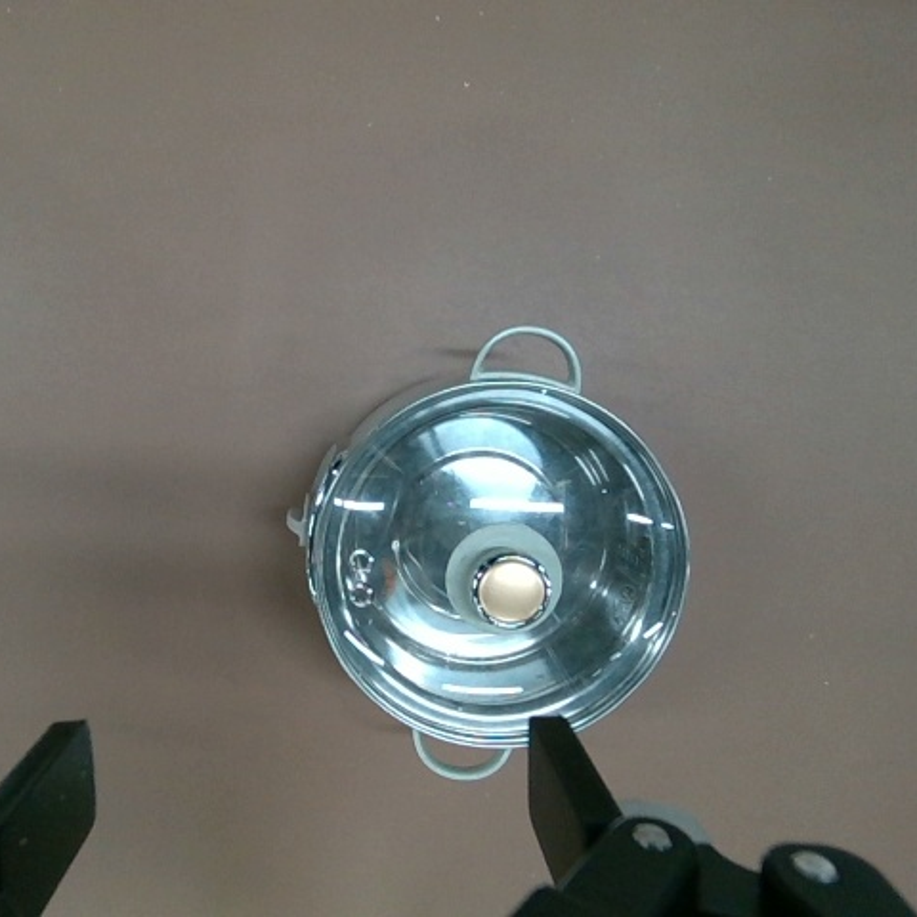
Input: how far is the pot at (493, 533) off the gripper centerline, left or right?
Output: Measured sideways from the fingers, the position of the pot at (493, 533) is 93 millimetres right.
Input: Teleop check — nudging the hand 600 millimetres forward, would it still be short of the pot at (493, 533)? Return a boolean.
Output: False
